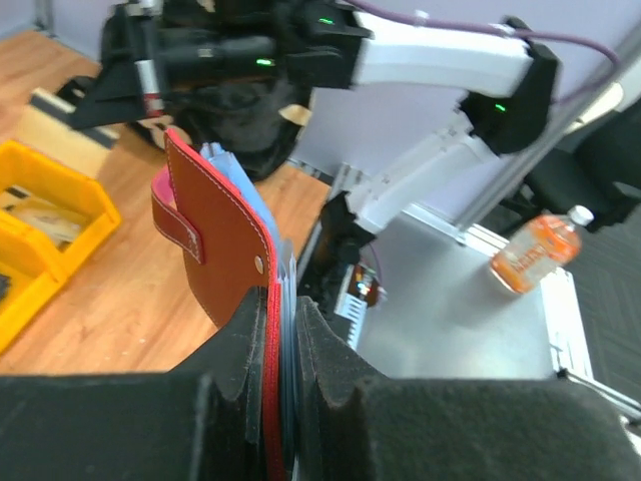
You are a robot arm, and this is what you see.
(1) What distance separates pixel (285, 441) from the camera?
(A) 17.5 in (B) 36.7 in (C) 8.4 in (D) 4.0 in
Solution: (D) 4.0 in
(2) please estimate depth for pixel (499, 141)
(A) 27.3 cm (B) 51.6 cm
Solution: (B) 51.6 cm
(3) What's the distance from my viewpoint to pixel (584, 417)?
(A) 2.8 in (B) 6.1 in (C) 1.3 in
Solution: (C) 1.3 in
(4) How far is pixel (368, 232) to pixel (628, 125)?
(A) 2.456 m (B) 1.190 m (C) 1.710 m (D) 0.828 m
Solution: (A) 2.456 m
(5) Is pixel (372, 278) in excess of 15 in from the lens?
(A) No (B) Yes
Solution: (B) Yes
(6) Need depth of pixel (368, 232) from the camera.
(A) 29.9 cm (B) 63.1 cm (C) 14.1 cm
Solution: (B) 63.1 cm
